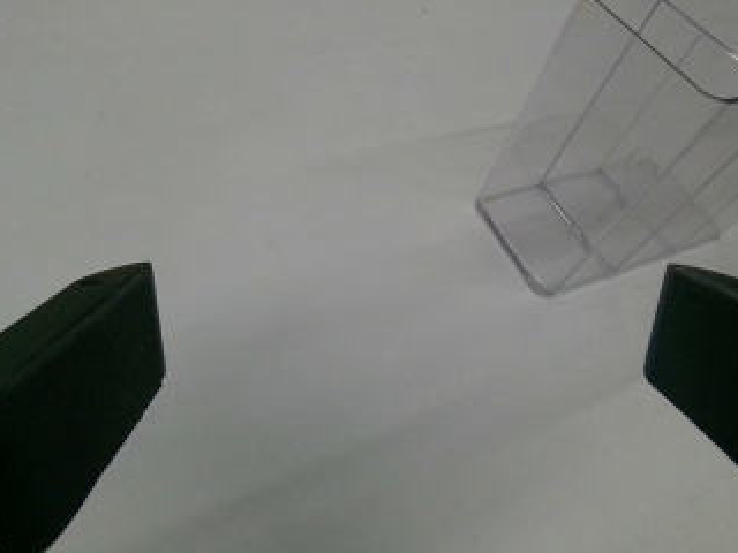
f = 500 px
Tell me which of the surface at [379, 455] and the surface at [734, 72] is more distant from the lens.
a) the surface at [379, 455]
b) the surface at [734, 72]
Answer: b) the surface at [734, 72]
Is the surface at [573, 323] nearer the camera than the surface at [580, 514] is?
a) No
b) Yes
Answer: a) No
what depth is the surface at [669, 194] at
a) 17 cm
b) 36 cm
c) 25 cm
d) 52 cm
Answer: a) 17 cm
